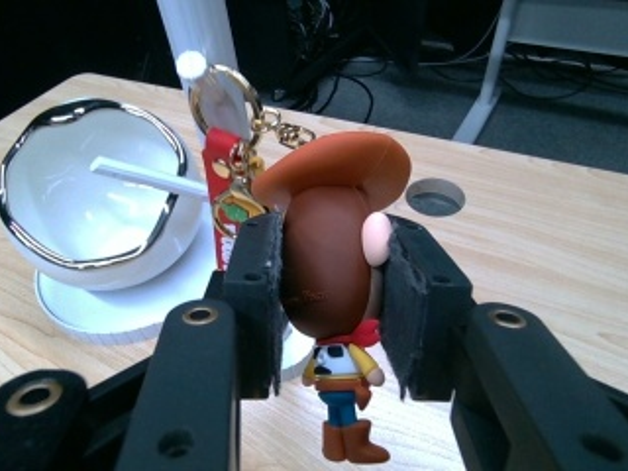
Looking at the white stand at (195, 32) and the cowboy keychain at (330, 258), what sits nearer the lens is the cowboy keychain.
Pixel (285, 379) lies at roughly 27 centimeters from the camera.
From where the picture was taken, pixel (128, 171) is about 17 centimeters away.
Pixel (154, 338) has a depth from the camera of 30 centimeters.
